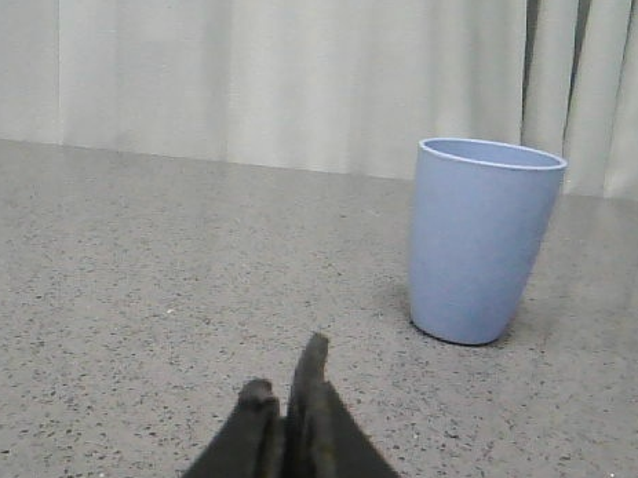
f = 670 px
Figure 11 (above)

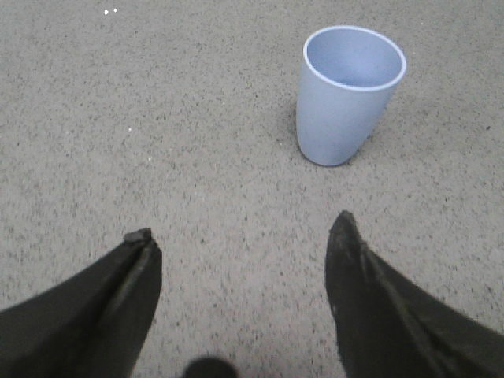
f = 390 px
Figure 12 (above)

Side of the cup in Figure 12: right.
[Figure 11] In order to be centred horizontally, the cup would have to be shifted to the left.
